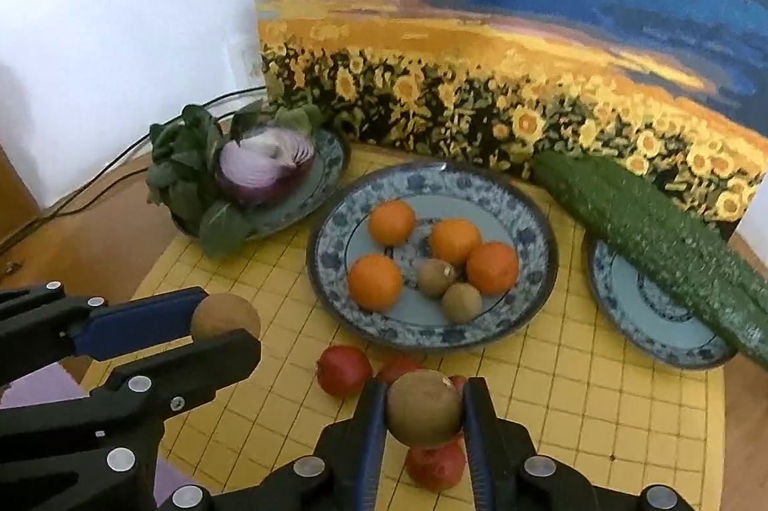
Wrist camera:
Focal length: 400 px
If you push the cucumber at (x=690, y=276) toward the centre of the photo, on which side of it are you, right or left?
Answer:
Right
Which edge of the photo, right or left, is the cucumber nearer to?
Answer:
Right
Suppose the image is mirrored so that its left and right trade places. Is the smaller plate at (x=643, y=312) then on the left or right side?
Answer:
Left
